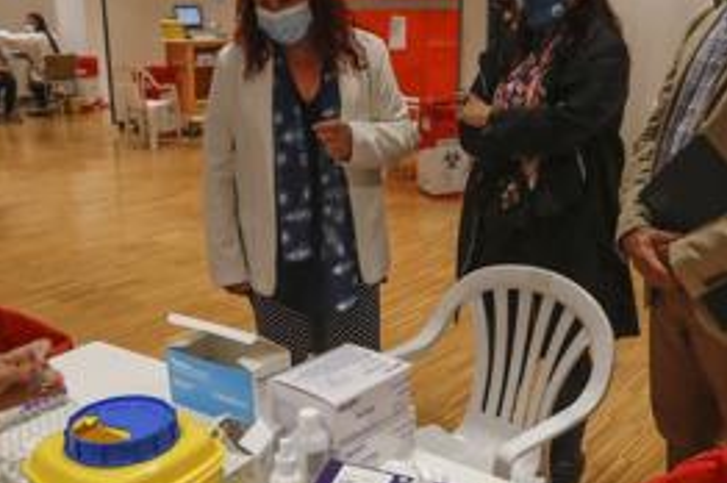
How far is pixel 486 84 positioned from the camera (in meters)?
2.22

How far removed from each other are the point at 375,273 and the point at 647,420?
141cm

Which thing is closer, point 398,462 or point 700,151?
point 398,462

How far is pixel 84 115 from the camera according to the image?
10.0m

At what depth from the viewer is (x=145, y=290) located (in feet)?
13.9

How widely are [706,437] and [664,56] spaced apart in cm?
343

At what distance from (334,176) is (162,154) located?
6.00 meters

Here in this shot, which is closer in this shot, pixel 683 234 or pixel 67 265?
pixel 683 234

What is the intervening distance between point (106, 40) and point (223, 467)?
8.70 metres

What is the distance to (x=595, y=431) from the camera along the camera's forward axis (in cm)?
292

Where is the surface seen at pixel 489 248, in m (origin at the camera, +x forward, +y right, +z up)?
(2.15, 0.32, -0.02)

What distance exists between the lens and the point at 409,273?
15.1 ft

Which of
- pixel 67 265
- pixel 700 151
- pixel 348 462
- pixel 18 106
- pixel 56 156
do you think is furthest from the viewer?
pixel 18 106

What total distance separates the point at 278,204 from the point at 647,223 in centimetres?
84

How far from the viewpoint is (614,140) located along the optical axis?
206 centimetres

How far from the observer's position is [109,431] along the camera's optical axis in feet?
3.17

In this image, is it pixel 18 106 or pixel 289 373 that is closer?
pixel 289 373

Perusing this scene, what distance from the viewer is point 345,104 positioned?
2017 millimetres

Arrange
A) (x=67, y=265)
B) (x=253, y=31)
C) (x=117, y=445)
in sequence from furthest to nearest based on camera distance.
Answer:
1. (x=67, y=265)
2. (x=253, y=31)
3. (x=117, y=445)

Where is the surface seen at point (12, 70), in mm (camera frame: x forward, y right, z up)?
(10039, -4161, 2018)

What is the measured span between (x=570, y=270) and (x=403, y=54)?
521 centimetres

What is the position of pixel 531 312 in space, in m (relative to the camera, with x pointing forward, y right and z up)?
(1.92, 0.38, -0.16)

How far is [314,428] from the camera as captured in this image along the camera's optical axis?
3.87ft
